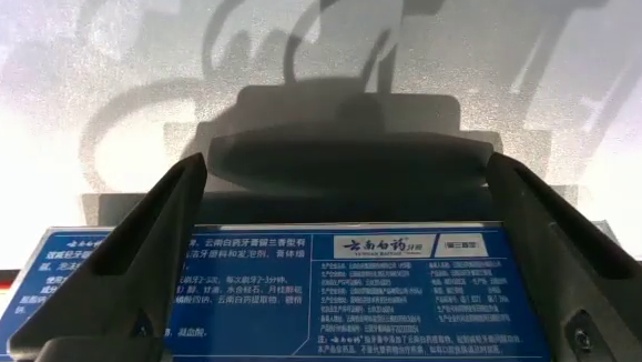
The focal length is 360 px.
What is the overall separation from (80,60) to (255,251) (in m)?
0.087

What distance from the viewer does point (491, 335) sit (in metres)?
0.098

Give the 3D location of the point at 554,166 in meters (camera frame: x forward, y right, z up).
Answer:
(0.129, 0.083, 0.005)

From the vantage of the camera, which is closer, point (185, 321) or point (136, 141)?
point (185, 321)

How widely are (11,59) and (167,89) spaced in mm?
53

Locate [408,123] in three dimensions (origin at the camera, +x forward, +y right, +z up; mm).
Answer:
(126, 30, 20)

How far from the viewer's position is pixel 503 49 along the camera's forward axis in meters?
0.116

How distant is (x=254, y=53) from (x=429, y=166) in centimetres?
7.2

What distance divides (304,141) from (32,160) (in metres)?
0.100

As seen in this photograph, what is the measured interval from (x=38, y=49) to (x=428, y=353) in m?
0.153

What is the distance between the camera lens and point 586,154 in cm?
12.4

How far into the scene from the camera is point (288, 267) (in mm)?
110

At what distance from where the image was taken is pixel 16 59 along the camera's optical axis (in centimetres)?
12.1

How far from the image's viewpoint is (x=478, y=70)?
118mm

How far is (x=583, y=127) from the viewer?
0.122 metres

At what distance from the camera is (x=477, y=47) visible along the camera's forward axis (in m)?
0.116

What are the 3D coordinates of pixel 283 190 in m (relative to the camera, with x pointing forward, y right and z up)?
(0.138, -0.014, -0.004)

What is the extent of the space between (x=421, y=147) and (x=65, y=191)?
0.134m

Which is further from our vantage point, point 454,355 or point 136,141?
point 136,141

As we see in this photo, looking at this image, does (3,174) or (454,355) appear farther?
(3,174)

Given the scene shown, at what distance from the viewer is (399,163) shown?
132mm
